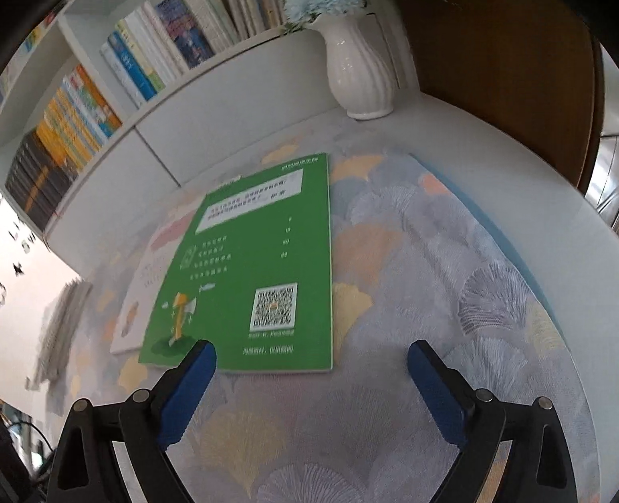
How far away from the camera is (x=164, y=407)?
0.056m

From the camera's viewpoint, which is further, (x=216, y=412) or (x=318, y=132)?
(x=318, y=132)

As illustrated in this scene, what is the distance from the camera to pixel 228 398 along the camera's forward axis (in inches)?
4.99

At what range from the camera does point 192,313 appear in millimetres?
171

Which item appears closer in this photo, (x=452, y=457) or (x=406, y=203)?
(x=452, y=457)

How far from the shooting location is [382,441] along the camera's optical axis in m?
0.086

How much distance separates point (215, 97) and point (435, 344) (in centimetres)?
46.3

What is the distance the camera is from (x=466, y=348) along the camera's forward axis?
0.328ft

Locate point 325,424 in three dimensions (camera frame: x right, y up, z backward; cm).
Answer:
(0.8, -8.6, -10.0)

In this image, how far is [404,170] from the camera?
20.7cm

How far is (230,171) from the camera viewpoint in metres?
0.369

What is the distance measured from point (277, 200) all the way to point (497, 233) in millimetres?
187

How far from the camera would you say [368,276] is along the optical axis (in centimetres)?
14.6

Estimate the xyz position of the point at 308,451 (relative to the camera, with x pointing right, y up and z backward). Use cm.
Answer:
(0.0, -9.9, -9.3)

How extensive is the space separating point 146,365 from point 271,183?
0.218 meters

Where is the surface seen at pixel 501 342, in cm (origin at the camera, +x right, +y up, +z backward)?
(10.1, -4.5, -9.4)

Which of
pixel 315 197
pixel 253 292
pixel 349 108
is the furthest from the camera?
pixel 349 108

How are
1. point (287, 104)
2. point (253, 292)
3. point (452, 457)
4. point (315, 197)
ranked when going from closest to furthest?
point (452, 457)
point (253, 292)
point (315, 197)
point (287, 104)

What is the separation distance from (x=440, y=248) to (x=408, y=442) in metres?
0.116

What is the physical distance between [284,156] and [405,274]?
0.818 feet

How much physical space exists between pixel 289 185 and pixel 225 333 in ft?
0.496

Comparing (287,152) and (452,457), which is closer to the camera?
(452,457)

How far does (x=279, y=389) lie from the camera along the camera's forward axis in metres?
0.121
